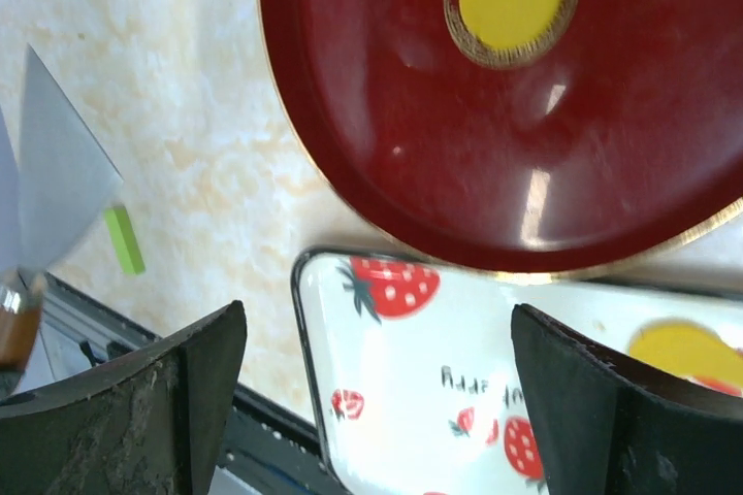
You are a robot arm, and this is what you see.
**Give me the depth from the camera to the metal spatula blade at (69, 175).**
193 mm or so.

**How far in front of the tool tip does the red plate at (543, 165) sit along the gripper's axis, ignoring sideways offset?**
Approximately 118 mm.

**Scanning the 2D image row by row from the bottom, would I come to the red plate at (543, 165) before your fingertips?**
No.

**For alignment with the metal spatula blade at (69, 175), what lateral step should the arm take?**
About 136 mm left, I think.

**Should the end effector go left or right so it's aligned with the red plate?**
Right, as far as I can tell.

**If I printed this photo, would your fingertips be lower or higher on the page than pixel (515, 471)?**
In the photo, the fingertips appear higher than pixel (515, 471).

